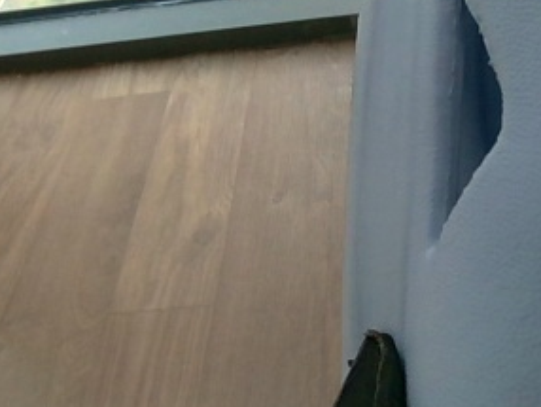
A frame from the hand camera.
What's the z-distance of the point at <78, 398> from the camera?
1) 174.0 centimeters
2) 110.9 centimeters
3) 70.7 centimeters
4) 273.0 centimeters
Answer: 3
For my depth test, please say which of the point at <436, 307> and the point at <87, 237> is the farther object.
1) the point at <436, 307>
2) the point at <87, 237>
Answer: 2
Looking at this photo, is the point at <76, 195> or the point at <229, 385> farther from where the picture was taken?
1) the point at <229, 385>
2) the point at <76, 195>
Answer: 2
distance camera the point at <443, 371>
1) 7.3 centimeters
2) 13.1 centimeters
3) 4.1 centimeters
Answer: 1
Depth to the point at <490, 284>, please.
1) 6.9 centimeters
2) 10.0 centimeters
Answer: 1
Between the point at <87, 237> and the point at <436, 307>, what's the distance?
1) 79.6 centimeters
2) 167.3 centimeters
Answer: 1
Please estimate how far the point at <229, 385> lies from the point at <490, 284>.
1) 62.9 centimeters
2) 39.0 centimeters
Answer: 1
